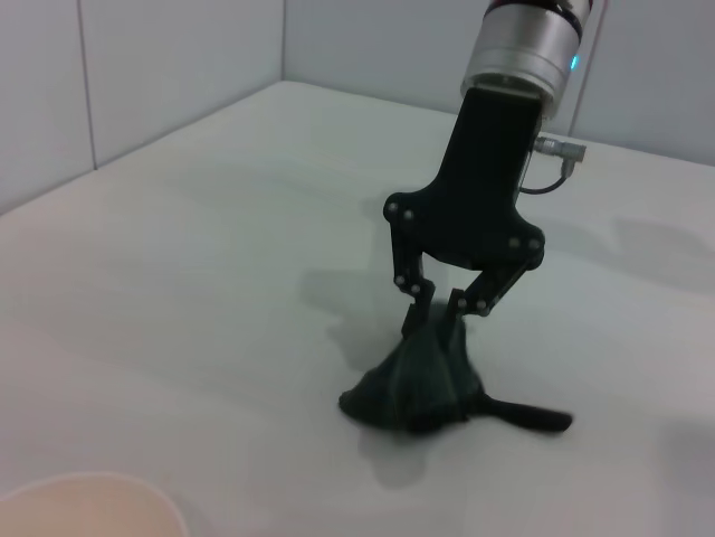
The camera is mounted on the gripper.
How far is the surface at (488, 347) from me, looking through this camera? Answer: about 454 mm
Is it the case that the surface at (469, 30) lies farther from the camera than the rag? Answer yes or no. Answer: yes
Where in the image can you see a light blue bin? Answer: I can't answer that: there isn't a light blue bin in the photo.
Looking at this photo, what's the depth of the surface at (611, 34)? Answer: about 779 mm
